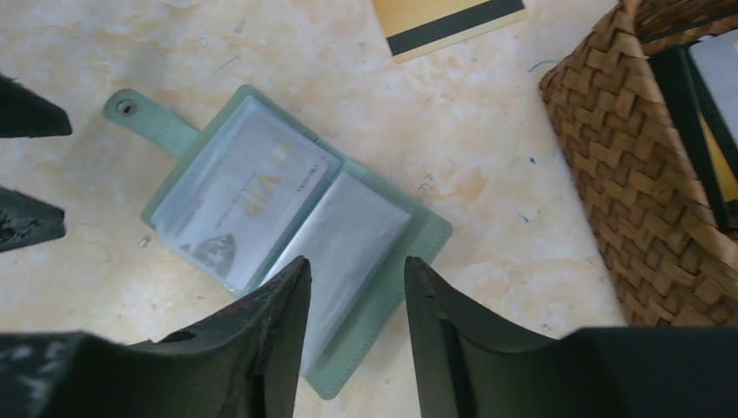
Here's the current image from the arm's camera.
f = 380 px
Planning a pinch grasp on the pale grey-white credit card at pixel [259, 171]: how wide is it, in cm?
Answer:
~7.1 cm
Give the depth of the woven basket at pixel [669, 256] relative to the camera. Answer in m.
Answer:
~0.153 m
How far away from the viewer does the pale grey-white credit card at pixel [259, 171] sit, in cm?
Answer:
~21.2 cm
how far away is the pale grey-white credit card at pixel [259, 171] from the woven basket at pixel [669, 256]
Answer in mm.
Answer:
~199 mm
